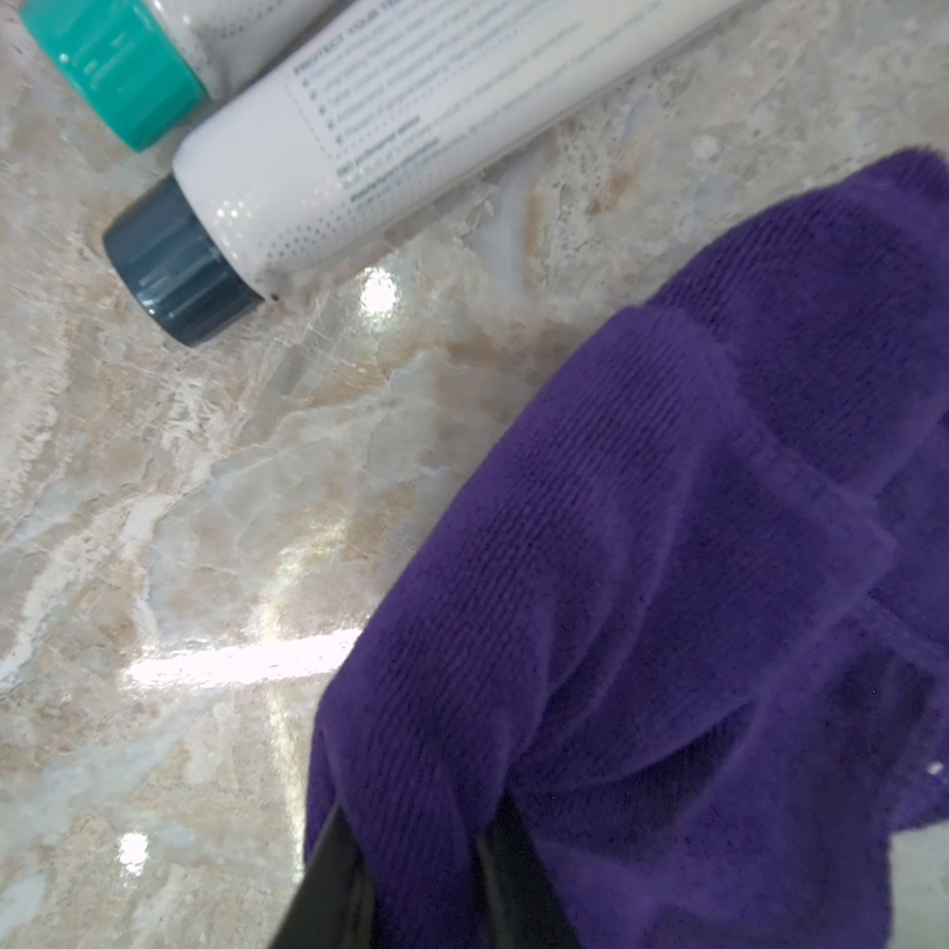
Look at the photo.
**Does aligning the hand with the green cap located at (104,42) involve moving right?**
Nope.

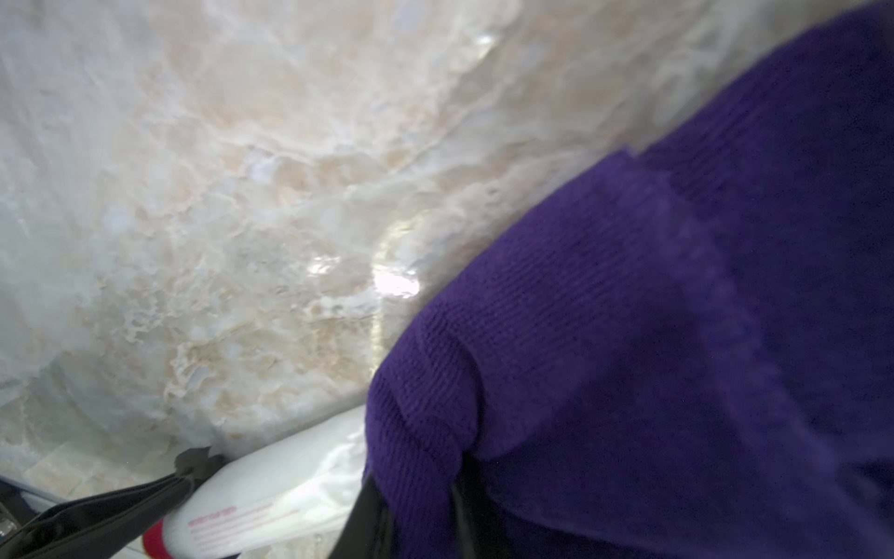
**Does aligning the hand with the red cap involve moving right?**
Nope.

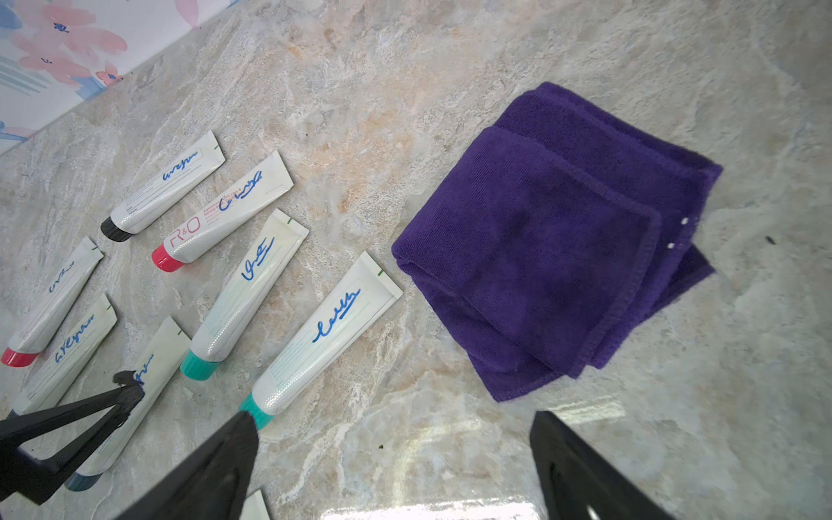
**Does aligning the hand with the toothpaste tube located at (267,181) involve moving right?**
Nope.

